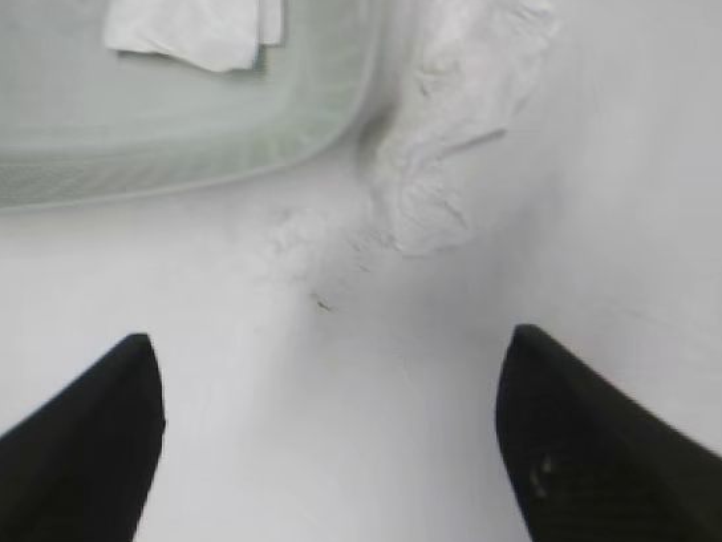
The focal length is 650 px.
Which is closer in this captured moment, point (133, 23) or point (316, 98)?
point (133, 23)

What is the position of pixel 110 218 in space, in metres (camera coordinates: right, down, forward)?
(-0.105, -0.022, 0.272)

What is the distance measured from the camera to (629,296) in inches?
11.87

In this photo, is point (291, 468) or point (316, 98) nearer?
point (316, 98)

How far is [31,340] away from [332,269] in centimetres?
13.3

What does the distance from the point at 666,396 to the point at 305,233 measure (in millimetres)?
185

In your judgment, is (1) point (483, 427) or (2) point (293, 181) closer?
(2) point (293, 181)

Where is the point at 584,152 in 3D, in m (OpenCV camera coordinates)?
(0.097, -0.052, 0.286)

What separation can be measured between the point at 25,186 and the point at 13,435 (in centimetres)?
21.0

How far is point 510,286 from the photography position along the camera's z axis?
295mm

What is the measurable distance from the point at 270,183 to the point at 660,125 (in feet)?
0.56

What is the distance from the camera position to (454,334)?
0.30 metres

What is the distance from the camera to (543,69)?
27.7cm

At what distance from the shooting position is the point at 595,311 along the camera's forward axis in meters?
0.30

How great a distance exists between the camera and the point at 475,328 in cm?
29.8

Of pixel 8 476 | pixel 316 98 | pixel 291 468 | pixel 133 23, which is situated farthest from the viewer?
pixel 291 468

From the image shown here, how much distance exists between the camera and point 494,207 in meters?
0.29

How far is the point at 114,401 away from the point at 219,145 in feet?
0.61

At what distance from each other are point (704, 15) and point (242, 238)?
21.8 centimetres

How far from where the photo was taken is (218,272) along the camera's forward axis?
0.28 m

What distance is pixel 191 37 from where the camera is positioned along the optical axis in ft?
0.81

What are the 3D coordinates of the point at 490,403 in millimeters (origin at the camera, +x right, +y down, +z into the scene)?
(60, 61, 306)

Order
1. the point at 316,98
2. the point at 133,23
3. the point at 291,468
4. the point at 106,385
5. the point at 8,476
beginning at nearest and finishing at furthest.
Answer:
the point at 8,476 → the point at 106,385 → the point at 133,23 → the point at 316,98 → the point at 291,468
